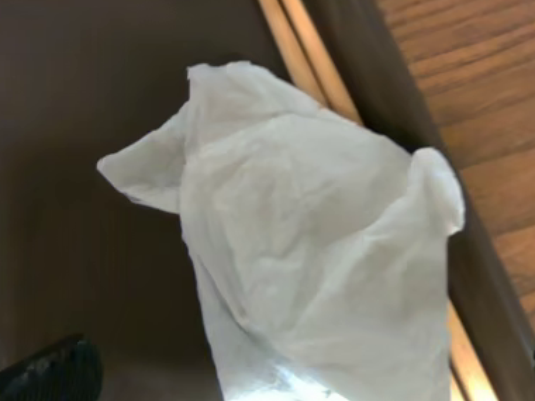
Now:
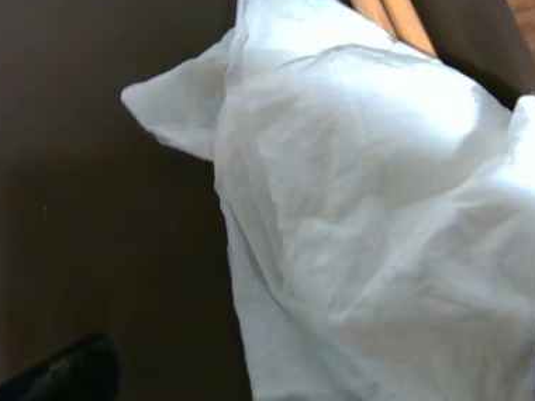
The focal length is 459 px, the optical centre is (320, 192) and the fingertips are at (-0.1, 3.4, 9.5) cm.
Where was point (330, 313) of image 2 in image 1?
[282, 333]
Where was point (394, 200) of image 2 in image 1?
[325, 238]
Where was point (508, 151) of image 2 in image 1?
[409, 194]
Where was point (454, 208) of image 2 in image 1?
[369, 241]
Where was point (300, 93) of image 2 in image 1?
[245, 157]
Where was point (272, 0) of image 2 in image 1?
[218, 82]
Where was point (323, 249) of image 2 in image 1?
[272, 282]
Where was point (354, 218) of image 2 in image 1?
[295, 255]
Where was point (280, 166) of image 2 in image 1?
[234, 217]
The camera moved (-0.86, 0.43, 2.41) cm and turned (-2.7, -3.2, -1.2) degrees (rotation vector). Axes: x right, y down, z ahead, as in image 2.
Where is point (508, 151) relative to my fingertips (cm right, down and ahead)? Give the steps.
Match in image 1: (409, 194)
Lens distortion: small
With the camera's turn undone = (409, 194) rotated by (2.7, 3.2, 1.2) degrees = (436, 174)
Parallax in x = 436 - 508 = -72 px
Pixels from centre = 436 - 320 = 116 px
Depth = (focal length * move right - pixels from centre * move ahead) / parallax = (459 * (-0.86) - 116 * 2.41) / (-72) = (-394.74 - 279.56) / (-72) = -674.3 / (-72) = 9.4 cm
Right of the camera = (x - centre x) * depth / focal length = (508 - 320) * 9.4 / 459 = 3.9 cm
Down from the camera = (y - centre y) * depth / focal length = (151 - 192) * 9.4 / 459 = -0.8 cm
Offset = (right, down, depth) - fingertips = (3.9, -0.8, 9.4) - (-0.1, 3.4, 9.5) = (4.0, -4.2, -0.1) cm
Between the fingers? no
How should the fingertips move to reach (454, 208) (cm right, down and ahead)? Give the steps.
Match in image 1: (369, 241)
Lens distortion: small
With the camera's turn undone = (369, 241) rotated by (2.7, 3.2, 1.2) degrees = (394, 221)
Parallax in x = 394 - 454 = -60 px
Pixels from centre = 394 - 320 = 74 px
Depth = (focal length * move right - pixels from centre * move ahead) / parallax = (459 * (-0.86) - 74 * 2.41) / (-60) = (-394.74 - 178.34) / (-60) = -573.08 / (-60) = 9.6 cm
Right of the camera = (x - centre x) * depth / focal length = (454 - 320) * 9.6 / 459 = 2.8 cm
Down from the camera = (y - centre y) * depth / focal length = (208 - 192) * 9.6 / 459 = 0.3 cm
Offset = (right, down, depth) - fingertips = (2.8, 0.3, 9.6) - (-0.1, 3.4, 9.5) = (2.9, -3.1, 0.1) cm
Between the fingers? no
